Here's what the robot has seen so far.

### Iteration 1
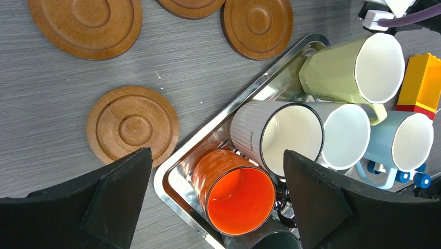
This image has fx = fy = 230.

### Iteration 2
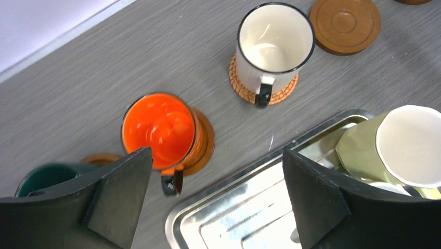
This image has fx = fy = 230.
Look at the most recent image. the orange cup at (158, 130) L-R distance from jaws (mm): 89 to the left
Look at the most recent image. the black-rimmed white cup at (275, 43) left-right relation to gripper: right
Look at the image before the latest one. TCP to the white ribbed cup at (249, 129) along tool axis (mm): 87
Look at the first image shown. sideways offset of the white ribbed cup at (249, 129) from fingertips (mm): 37 to the right
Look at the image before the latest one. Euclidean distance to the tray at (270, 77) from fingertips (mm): 223
